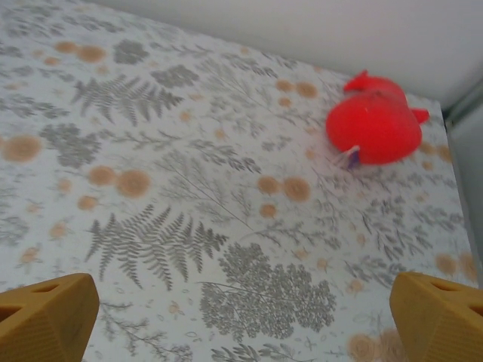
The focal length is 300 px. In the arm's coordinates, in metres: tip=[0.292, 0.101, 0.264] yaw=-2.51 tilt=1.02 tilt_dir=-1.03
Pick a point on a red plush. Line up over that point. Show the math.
Red plush: at (373, 124)
Spot straight below the gripper: (205, 340)
Gap right in the picture ≈ 0.195 m
Gap up in the picture ≈ 0.241 m
Picture right, in the arm's axes = (cos(yaw), sin(yaw)) = (cos(-2.51), sin(-2.51)) = (-0.807, -0.590)
Picture up, in the arm's axes = (-sin(yaw), cos(yaw)) = (0.590, -0.807)
Move = gap right × picture right + gap up × picture up = 0.195 × (-0.807, -0.590) + 0.241 × (0.590, -0.807) = (-0.015, -0.310) m
Target = tip + move = (0.292, 0.101) + (-0.015, -0.310) = (0.277, -0.209) m
Distance to move = √((-0.015)² + (-0.310)²) = 0.310 m
Already lined up (within 0.02 m)? 0.310 ≥ 0.02, so no
